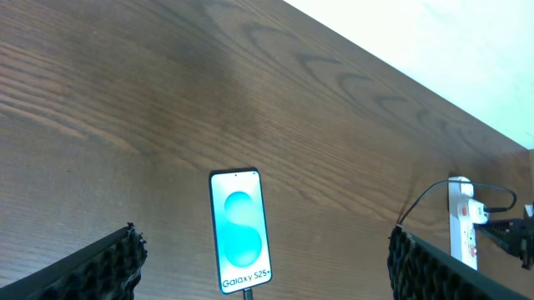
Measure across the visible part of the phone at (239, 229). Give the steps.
Real size: about 7.2 cm
Endpoints: (214, 233), (265, 227)
Size in pixels = sqrt((265 - 214)^2 + (233 - 227)^2) = 51 px
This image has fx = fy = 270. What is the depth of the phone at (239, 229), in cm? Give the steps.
Depth = focal length * real size / size in pixels = 270 * 7.2 / 51 = 38.1 cm
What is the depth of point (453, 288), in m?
0.07
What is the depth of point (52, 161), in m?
0.29
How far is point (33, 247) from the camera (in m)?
0.27
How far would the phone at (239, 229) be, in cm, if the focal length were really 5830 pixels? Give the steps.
Depth = focal length * real size / size in pixels = 5830 * 7.2 / 51 = 823.1 cm
